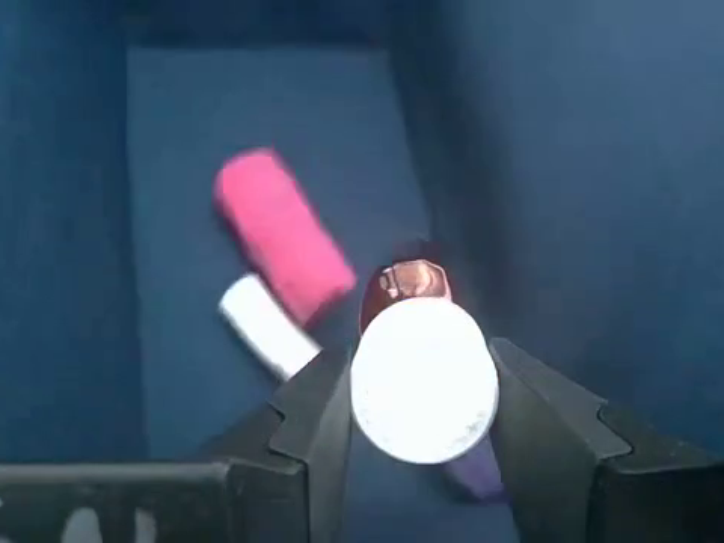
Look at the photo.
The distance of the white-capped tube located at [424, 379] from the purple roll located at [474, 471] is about 19 centimeters.
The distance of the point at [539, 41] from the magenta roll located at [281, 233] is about 17 centimeters.
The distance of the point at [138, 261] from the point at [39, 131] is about 10 centimeters.
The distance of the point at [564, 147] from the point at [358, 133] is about 17 centimeters.
